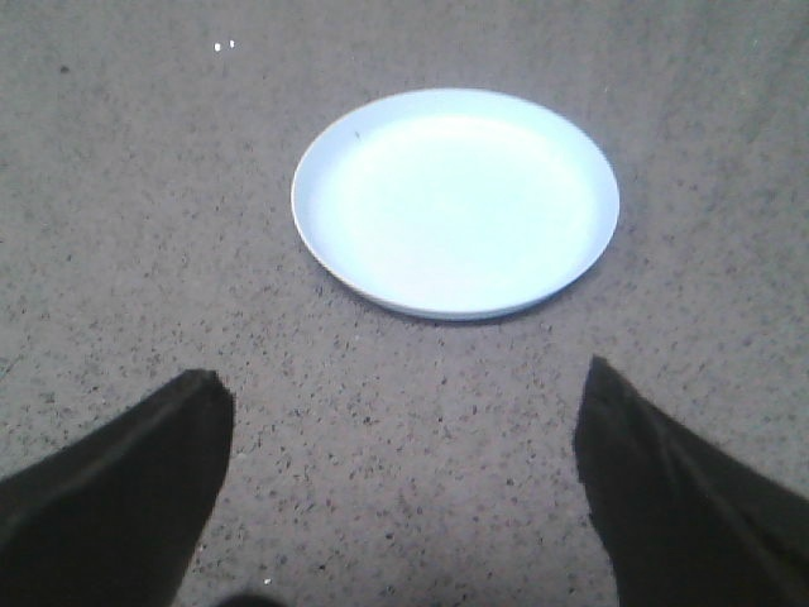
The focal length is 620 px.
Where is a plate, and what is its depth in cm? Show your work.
Location: (453, 202)
Endpoints: (292, 204), (618, 204)
Size in the image = 618 - 292 = 326 px
Actual size ≈ 18.0 cm
Distance = focal length · actual size / size in the image = 620 · 18.0 / 326 = 34.2 cm
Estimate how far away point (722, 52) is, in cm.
46.6
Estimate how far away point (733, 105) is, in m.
0.423
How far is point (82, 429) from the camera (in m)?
0.284
